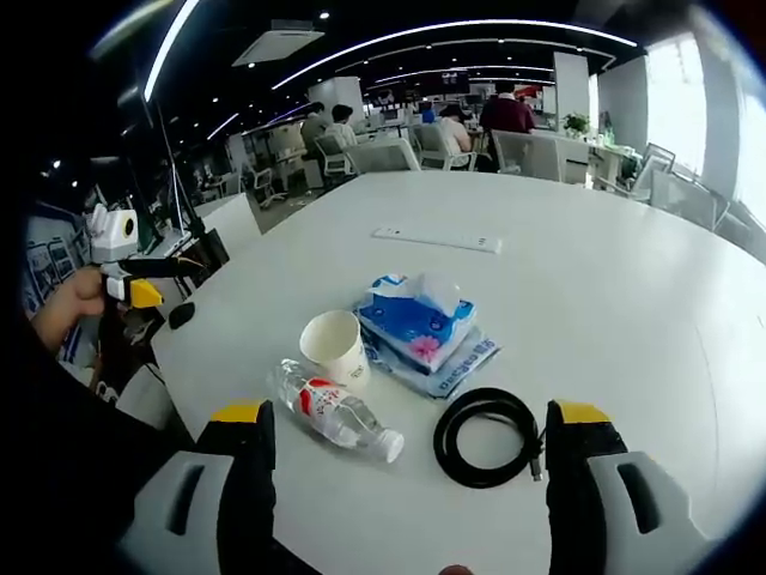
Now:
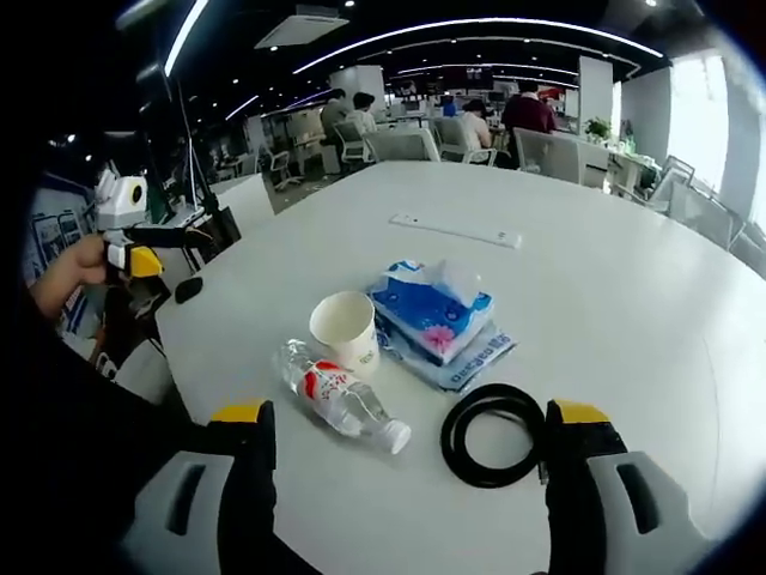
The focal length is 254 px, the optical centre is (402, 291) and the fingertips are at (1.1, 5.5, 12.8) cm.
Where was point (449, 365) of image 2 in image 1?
[436, 374]
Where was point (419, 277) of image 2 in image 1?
[402, 291]
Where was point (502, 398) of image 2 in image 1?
[491, 401]
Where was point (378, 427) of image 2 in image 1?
[372, 438]
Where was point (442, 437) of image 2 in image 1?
[434, 443]
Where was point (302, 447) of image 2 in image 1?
[301, 460]
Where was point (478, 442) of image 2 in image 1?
[469, 445]
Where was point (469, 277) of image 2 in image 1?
[449, 287]
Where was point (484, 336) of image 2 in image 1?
[469, 342]
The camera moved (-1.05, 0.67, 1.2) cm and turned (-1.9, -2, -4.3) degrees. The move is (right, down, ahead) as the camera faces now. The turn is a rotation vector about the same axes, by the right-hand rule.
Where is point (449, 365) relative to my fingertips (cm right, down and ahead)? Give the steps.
Same point in image 1: (436, 374)
Lens distortion: too large to triangulate
Estimated depth ~ 28.1 cm
Right of the camera ~ 5.4 cm
Down from the camera ~ 8.6 cm
From the fingertips = (right, down, depth) - fingertips = (5.4, 8.6, 28.1) - (1.1, 5.5, 12.8) = (4.3, 3.1, 15.3) cm
Between the fingers? no
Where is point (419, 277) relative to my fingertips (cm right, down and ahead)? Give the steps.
Same point in image 1: (402, 291)
Lens distortion: small
Without the rotation = (402, 291) rotated by (1.9, 2, 4.3) degrees = (411, 283)
Parallax in x = 411 - 419 = -8 px, too small to triangulate
Estimated depth ~ 30.8 cm
Right of the camera = (x - centre x) * depth / focal length = (419 - 402) * 30.8 / 254 = 2.1 cm
Down from the camera = (y - centre y) * depth / focal length = (277 - 291) * 30.8 / 254 = -1.7 cm
From the fingertips = (right, down, depth) - fingertips = (2.1, -1.7, 30.8) - (1.1, 5.5, 12.8) = (1.0, -7.2, 18.0) cm
Between the fingers? no
